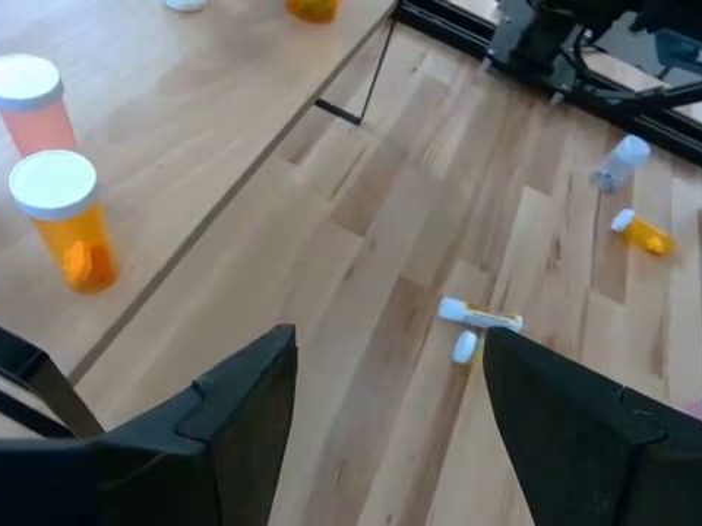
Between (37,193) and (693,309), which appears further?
(693,309)

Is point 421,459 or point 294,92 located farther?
point 421,459

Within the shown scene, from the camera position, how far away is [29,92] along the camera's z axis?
178mm

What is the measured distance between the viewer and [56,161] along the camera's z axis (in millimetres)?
163

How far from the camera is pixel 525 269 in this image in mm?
467

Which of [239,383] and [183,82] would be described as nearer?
[239,383]

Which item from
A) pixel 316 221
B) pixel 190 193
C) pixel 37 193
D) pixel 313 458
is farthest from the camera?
pixel 316 221

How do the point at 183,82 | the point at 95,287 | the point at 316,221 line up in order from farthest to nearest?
the point at 316,221, the point at 183,82, the point at 95,287

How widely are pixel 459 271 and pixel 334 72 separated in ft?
0.710

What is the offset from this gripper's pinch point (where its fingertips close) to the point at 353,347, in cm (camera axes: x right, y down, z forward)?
(-1.0, 4.8, 27.1)

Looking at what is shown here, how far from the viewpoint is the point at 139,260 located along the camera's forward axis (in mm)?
217

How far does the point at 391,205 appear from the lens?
47.3 cm

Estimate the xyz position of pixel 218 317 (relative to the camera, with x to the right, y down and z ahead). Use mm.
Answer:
(-103, 43, 368)

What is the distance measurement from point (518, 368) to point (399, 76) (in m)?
0.566

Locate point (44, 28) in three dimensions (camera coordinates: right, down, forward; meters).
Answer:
(-0.184, -0.141, 0.284)

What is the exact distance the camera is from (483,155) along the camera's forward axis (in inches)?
21.50

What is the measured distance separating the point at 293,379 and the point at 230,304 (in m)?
0.290

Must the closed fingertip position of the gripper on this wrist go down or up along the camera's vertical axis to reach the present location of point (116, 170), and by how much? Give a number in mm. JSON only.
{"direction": "up", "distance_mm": 67}

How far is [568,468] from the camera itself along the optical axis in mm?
72

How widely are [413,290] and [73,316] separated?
0.284 m

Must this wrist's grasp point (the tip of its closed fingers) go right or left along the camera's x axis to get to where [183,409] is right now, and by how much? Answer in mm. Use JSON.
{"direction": "left", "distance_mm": 35}

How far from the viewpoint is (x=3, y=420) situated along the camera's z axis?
0.978 feet

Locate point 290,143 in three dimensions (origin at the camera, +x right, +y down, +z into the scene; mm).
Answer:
(-62, -122, 485)

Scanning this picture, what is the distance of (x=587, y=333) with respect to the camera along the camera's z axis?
1.450ft

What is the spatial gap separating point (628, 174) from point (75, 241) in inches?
22.75

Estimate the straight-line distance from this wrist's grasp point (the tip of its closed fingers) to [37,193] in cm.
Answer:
13.0

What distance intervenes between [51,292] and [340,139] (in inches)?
14.03
